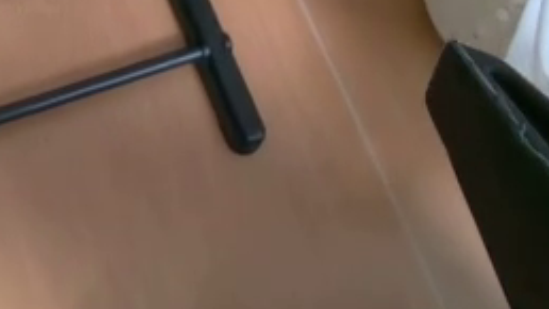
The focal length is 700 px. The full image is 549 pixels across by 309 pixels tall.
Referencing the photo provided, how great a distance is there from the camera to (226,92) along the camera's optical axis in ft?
2.58

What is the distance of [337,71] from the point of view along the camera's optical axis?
0.86 meters

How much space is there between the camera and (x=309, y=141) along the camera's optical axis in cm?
82.9

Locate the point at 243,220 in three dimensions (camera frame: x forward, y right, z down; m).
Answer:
(0.785, -0.037, 0.071)

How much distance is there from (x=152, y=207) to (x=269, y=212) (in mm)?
131

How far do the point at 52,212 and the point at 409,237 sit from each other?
39.9cm

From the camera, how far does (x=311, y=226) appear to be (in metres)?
0.81

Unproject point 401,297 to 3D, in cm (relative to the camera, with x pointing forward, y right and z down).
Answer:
(81.6, 13.2, 15.3)

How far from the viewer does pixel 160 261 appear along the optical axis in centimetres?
74.9

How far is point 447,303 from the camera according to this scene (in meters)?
0.83

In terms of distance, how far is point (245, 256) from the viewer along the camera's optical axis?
2.549 ft

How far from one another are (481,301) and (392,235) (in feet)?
0.39

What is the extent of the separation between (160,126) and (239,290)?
0.651 feet

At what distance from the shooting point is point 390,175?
2.779ft

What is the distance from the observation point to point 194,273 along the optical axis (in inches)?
29.77

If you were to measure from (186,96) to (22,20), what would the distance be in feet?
0.69

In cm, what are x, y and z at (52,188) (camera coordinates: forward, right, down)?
(73.2, -24.1, 3.8)

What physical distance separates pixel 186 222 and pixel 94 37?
23.9cm
